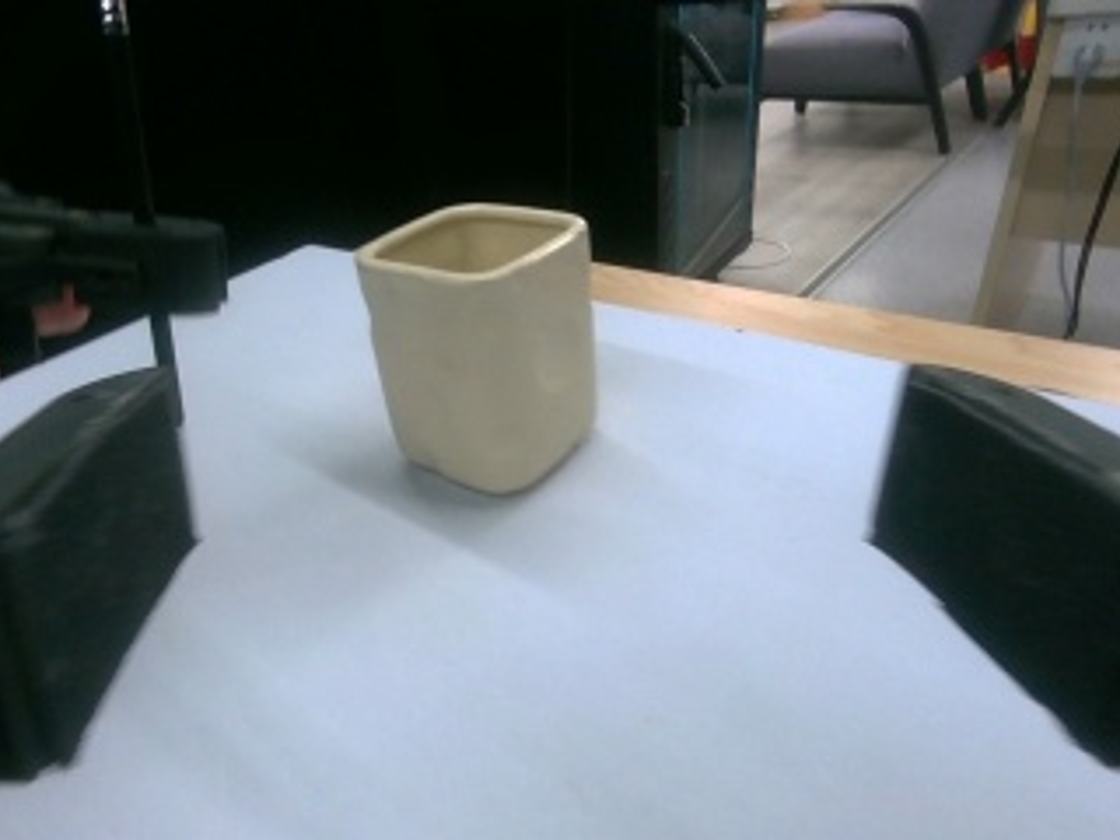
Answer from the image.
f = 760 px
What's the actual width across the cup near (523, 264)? 95 millimeters
